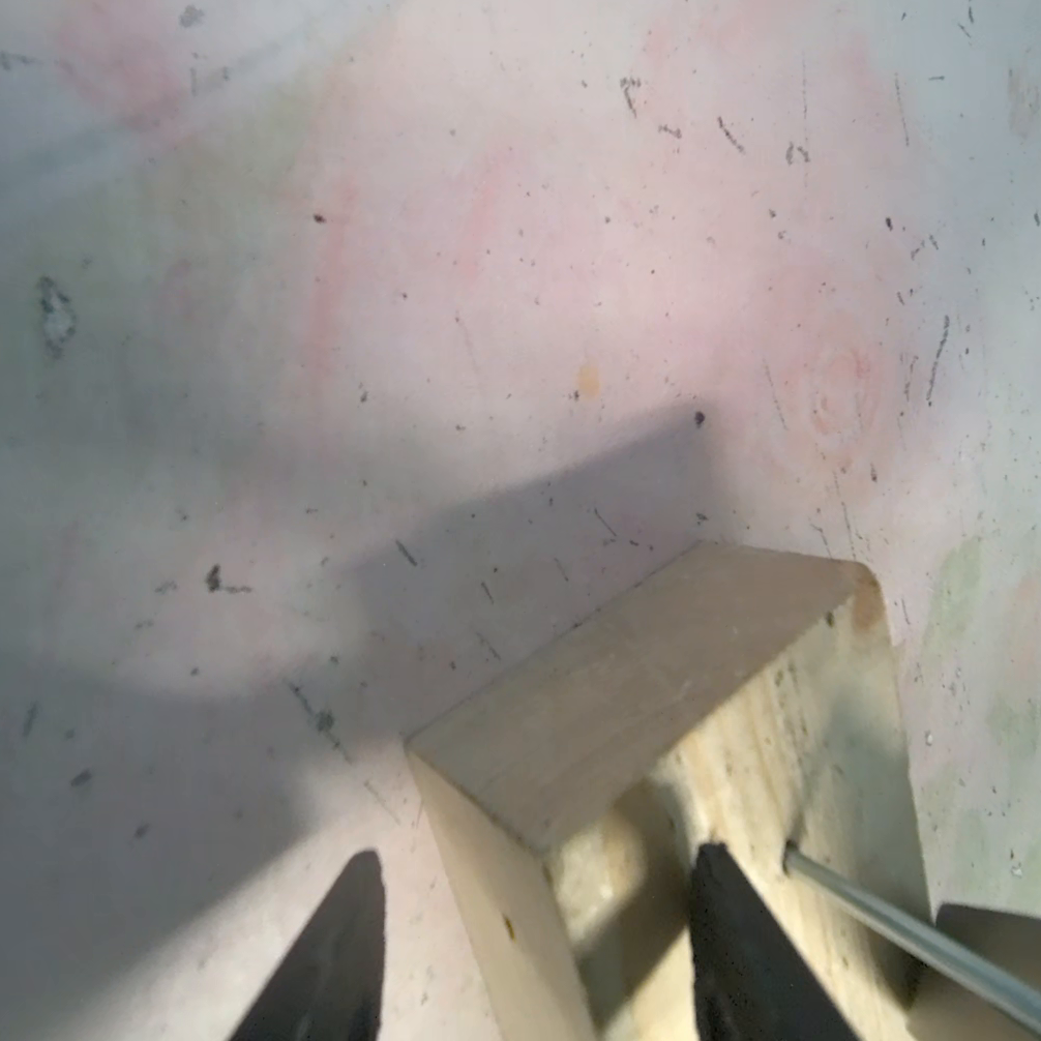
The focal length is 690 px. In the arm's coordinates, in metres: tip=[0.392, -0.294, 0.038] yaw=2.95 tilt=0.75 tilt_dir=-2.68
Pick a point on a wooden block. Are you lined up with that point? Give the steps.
Wooden block: at (704, 717)
Going straight down, the gripper lands at: (533, 861)
Offset right in the image ≈ 0.020 m
Offset up in the image ≈ 0.019 m
Image right, in the arm's axes = (cos(yaw), sin(yaw)) = (cos(2.95), sin(2.95)) = (-0.982, 0.190)
Image up, in the arm's axes = (-sin(yaw), cos(yaw)) = (-0.190, -0.982)
Move = offset right × image right + offset up × image up = 0.020 × (-0.982, 0.190) + 0.019 × (-0.190, -0.982) = (-0.023, -0.015) m
Goal = tip + move = (0.392, -0.294) + (-0.023, -0.015) = (0.369, -0.309) m
Distance to move = √((-0.023)² + (-0.015)²) = 0.027 m
Lined up (within 0.02 m)? 0.027 ≥ 0.02, so no
